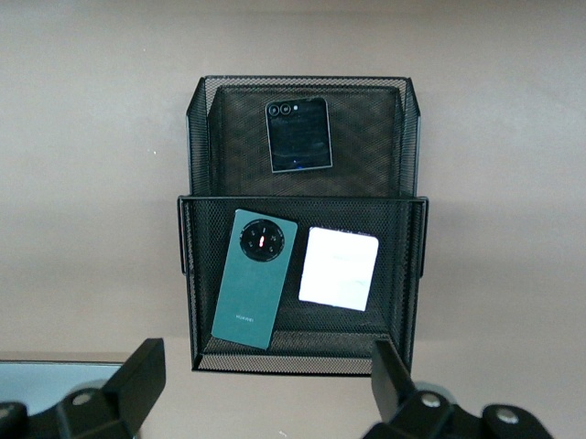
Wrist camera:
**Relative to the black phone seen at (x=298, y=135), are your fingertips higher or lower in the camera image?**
In the camera image, the fingertips appear lower than the black phone seen at (x=298, y=135).

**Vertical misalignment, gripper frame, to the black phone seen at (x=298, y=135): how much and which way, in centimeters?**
Shift 13.0cm up to line up.

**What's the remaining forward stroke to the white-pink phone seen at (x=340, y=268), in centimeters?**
21.5cm in the pointing direction.

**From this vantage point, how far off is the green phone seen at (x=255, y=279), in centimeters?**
Close to 39.1cm.

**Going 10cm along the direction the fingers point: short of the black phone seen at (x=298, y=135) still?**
yes

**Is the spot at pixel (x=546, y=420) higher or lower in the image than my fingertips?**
In the image, the spot at pixel (x=546, y=420) appears lower than the fingertips.

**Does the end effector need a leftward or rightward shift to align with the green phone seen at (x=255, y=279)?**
Left for the green phone seen at (x=255, y=279).

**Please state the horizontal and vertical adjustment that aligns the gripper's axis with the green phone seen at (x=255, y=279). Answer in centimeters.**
Shift 3.0cm left and 3.1cm down.

